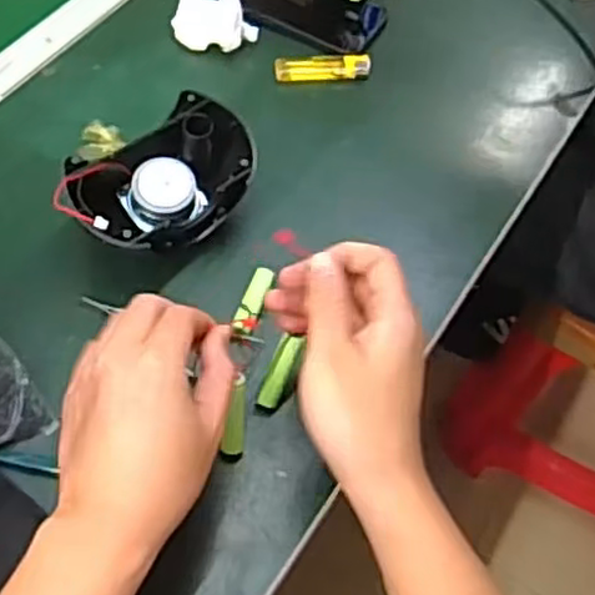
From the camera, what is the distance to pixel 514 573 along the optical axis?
1240mm

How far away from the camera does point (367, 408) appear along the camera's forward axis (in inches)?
17.43

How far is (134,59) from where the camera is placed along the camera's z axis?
2.262ft

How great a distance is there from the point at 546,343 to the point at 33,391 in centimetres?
69.9

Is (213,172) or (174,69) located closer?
(213,172)

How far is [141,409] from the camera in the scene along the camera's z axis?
419 millimetres

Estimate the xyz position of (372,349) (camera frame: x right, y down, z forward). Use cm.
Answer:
(3.7, 2.5, 44.5)

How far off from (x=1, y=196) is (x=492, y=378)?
0.74 m

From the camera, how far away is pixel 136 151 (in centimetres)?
57.8

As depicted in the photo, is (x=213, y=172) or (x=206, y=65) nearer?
(x=213, y=172)

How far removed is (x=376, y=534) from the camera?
0.44 metres

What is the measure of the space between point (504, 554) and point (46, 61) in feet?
3.04

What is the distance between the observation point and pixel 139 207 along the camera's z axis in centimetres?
58.1

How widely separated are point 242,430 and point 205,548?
0.07 metres

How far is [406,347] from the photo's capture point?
0.45 m

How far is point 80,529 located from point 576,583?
38.51 inches

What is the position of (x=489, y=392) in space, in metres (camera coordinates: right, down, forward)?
(0.249, 0.118, 1.160)

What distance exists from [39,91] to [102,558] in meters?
0.41

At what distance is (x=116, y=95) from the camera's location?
0.67 metres

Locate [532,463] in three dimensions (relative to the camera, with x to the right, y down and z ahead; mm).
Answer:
(307, 212, 1191)
